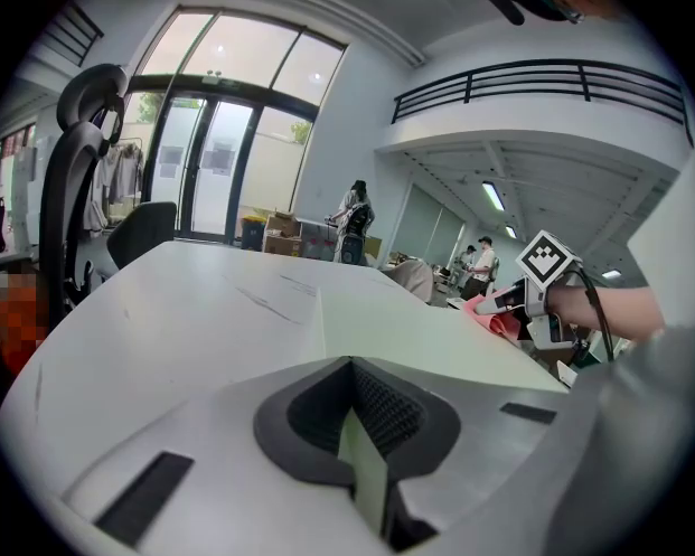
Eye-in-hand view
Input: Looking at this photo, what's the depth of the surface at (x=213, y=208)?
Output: 225.5 cm.
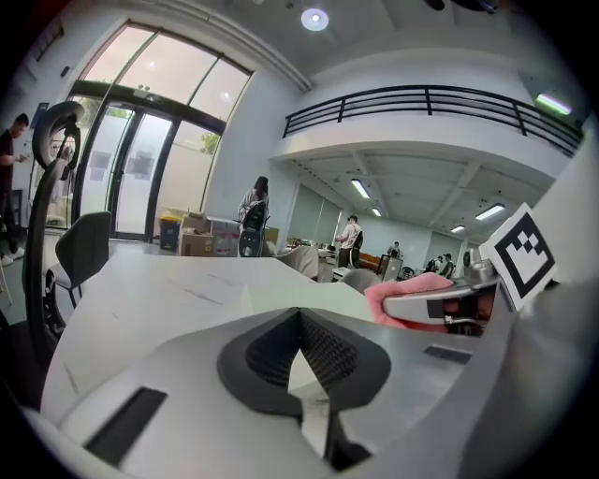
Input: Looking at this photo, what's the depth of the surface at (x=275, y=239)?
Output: 401.6 cm.
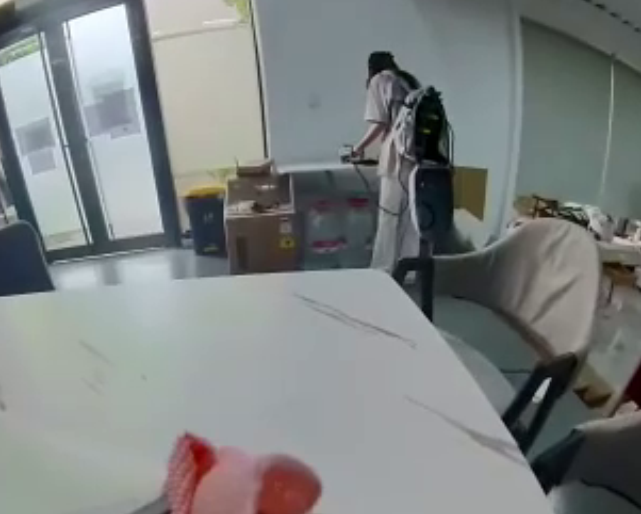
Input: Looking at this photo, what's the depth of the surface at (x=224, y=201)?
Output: 254.5 cm.
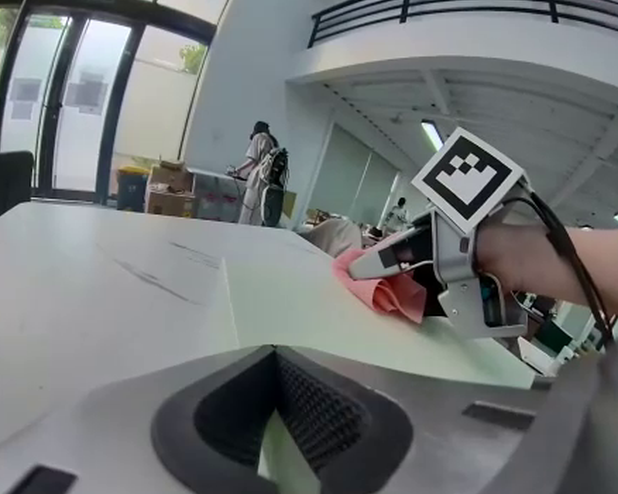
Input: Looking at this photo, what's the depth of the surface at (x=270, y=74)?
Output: 255.4 cm.
